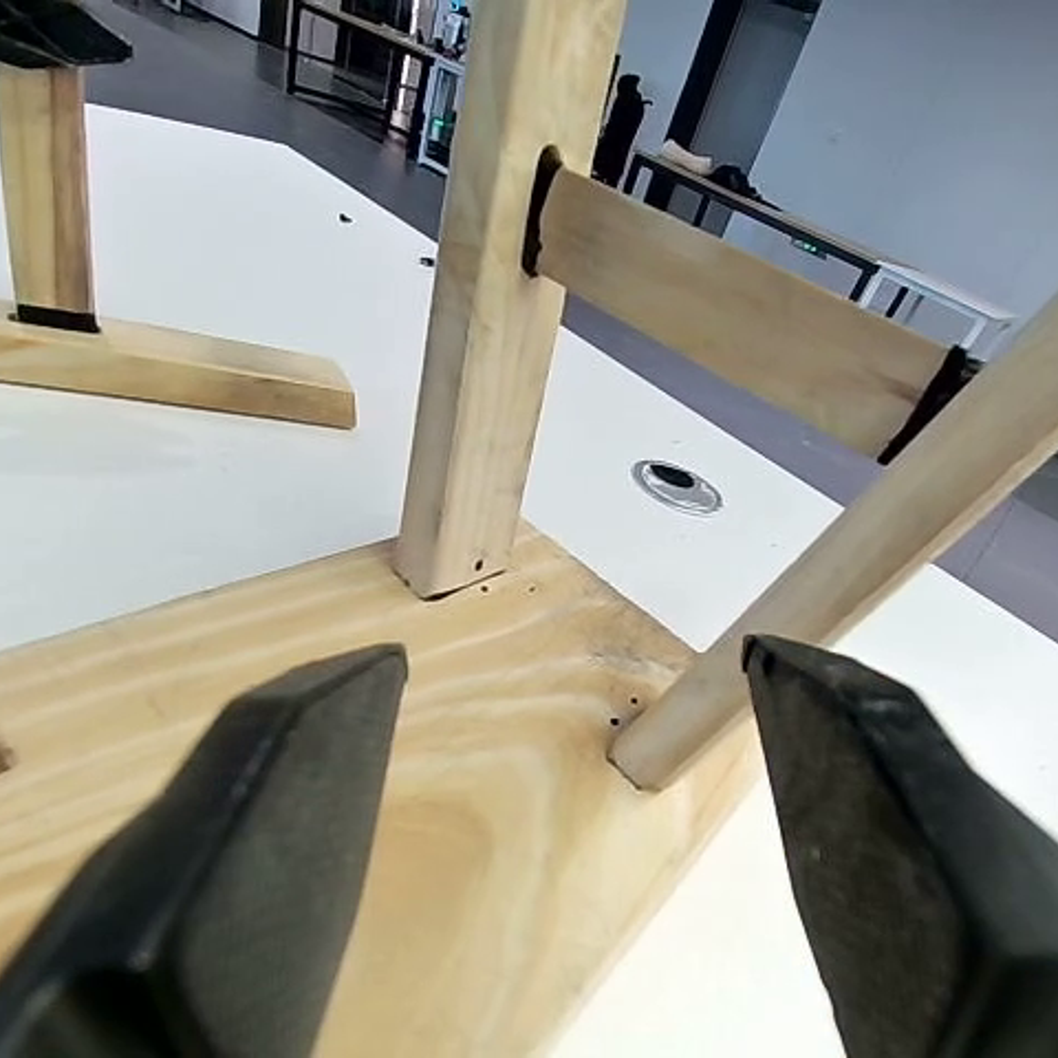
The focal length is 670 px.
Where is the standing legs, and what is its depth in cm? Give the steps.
Location: (490, 289)
Endpoints: (436, 284), (562, 304)
Apparent size = sqrt((562 - 436)^2 + (304 - 284)^2) = 128 px
Physical size ≈ 3.4 cm
Depth = focal length * physical size / apparent size = 670 * 3.4 / 128 = 17.8 cm
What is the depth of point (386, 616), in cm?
20.2
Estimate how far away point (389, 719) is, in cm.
9.5
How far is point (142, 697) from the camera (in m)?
0.16
